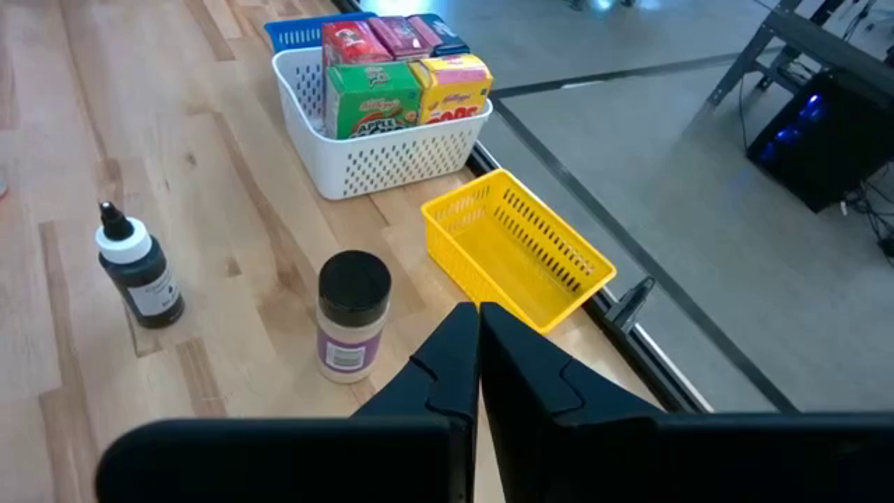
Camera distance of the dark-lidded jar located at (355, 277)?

0.281 metres.

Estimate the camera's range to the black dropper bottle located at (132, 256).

0.280 metres.

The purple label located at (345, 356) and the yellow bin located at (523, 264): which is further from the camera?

The yellow bin.

